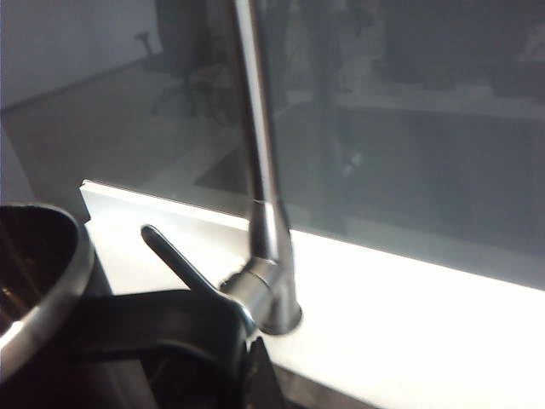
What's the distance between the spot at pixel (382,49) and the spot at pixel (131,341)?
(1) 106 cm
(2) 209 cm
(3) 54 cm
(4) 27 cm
(4) 27 cm
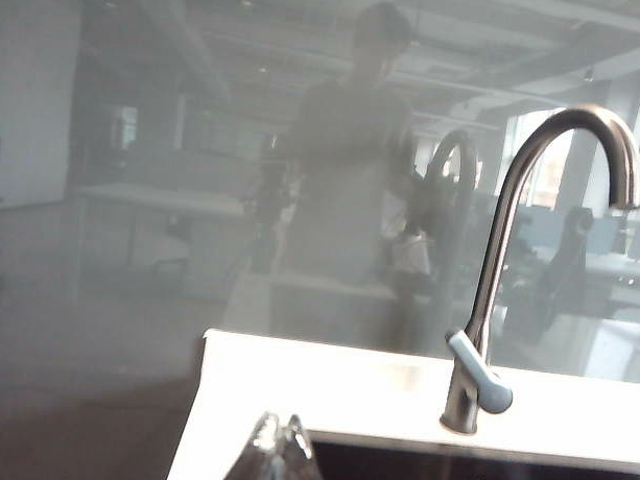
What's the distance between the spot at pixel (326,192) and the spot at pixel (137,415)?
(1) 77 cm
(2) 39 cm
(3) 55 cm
(2) 39 cm
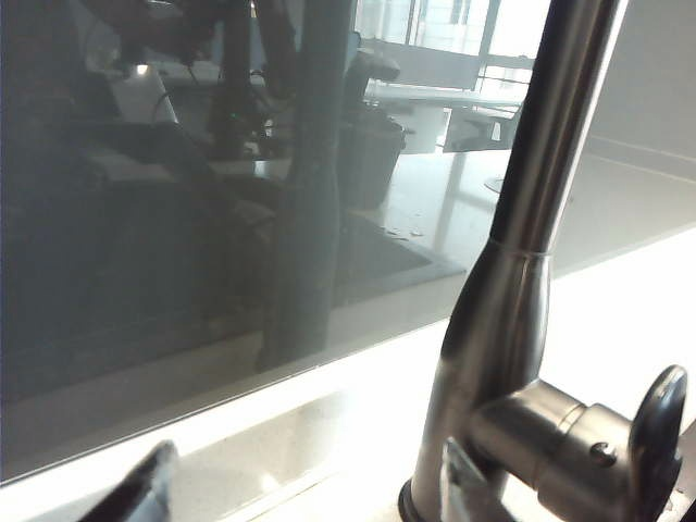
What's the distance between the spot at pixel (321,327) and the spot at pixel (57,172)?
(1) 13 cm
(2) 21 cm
(1) 13 cm
